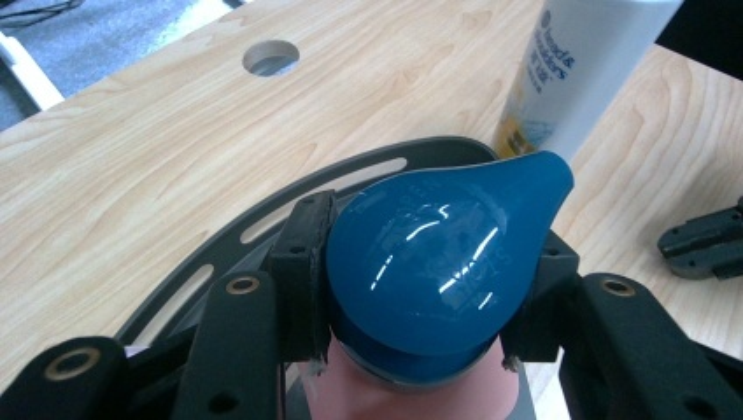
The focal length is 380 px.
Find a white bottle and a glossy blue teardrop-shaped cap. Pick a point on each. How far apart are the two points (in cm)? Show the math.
White bottle: pixel (594, 35), depth ≈ 13.9 cm
Glossy blue teardrop-shaped cap: pixel (440, 231), depth ≈ 7.7 cm
Offset in the image plane ≈ 9.7 cm
Depth offset = 13.9 - 7.7 = 6.2 cm
Straight-line distance = √(offset in the image plane² + depth offset²) = √(9.7² + 6.2²) = 11.5 cm
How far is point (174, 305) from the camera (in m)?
0.21
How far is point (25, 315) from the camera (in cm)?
21.9
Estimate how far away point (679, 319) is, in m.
0.22
